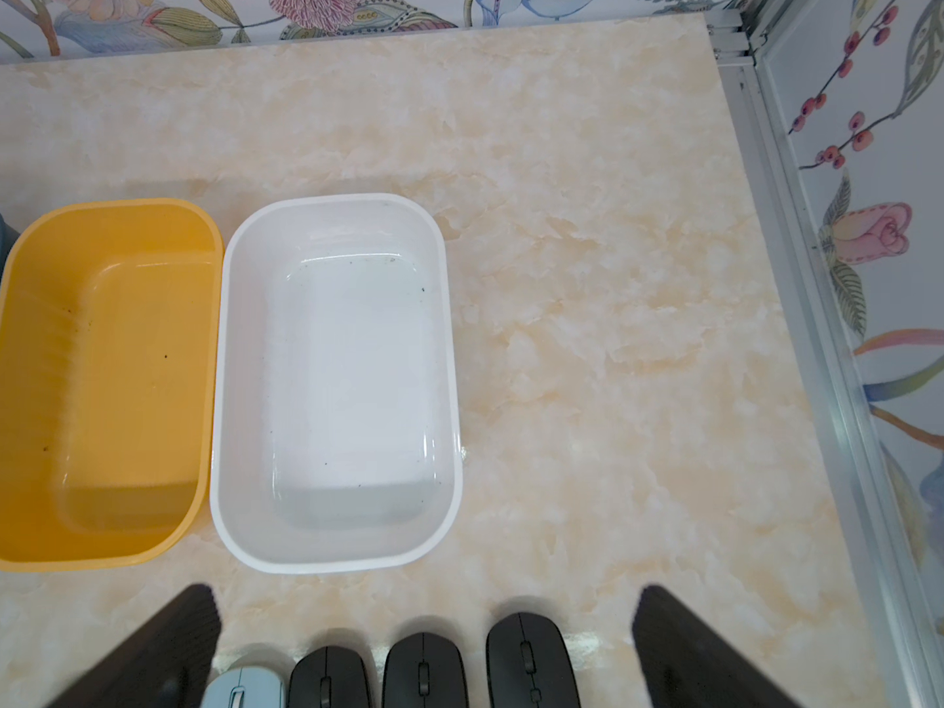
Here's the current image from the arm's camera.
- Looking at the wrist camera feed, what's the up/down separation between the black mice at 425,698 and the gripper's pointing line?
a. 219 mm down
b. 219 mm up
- a
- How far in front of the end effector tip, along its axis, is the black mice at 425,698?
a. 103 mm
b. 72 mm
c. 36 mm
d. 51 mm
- a
